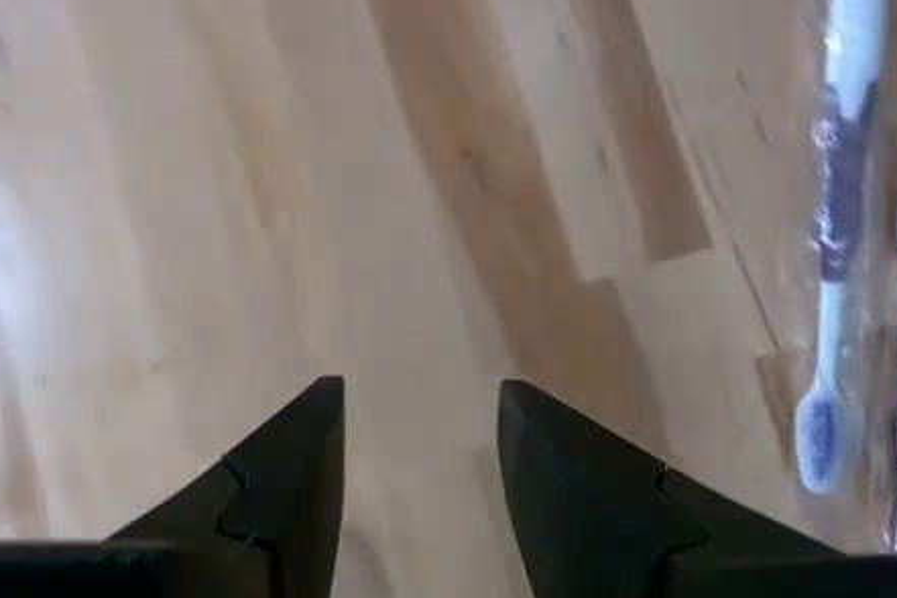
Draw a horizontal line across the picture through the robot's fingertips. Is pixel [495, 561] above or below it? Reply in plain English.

Pixel [495, 561] appears below the robot's fingertips in the picture.

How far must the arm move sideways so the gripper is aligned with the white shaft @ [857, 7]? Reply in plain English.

Lining my fingers up with the white shaft @ [857, 7] takes a sideways move of 14.9 cm to the right.

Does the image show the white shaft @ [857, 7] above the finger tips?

Yes.

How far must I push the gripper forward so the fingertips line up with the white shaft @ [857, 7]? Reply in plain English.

Along where the gripper points, the separation between its tips and the white shaft @ [857, 7] is 13.5 cm.

